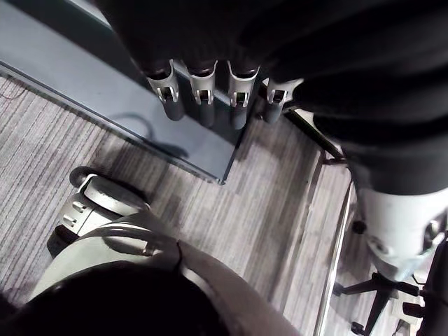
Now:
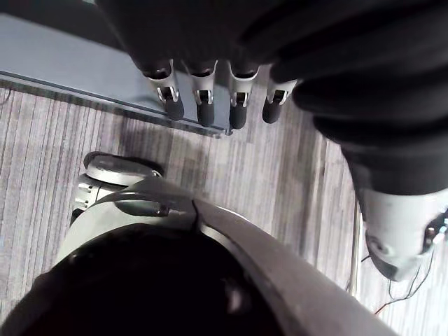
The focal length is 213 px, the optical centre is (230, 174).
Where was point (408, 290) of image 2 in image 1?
out of view
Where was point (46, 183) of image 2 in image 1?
[24, 185]
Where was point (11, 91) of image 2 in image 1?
[25, 90]
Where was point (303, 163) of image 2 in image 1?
[283, 226]
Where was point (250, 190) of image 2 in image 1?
[227, 241]
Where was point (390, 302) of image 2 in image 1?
out of view
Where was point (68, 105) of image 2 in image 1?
[76, 117]
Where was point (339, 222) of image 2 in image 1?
[307, 295]
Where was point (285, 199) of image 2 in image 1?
[259, 259]
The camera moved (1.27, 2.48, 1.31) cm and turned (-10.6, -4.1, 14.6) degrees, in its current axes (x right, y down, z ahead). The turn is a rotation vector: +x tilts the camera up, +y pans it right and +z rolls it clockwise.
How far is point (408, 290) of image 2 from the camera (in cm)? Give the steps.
Match in image 1: out of view, so can't triangulate
Estimated depth: about 118.1 cm
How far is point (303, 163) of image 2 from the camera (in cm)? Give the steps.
Match in image 1: (283, 226)
Lens distortion: small
Corrected for the turn = (283, 226) rotated by (10.6, 4.1, -14.6) degrees = (305, 170)
Disparity in y = 170 - 163 = 7 px, too small to triangulate
Estimated depth: about 80.2 cm
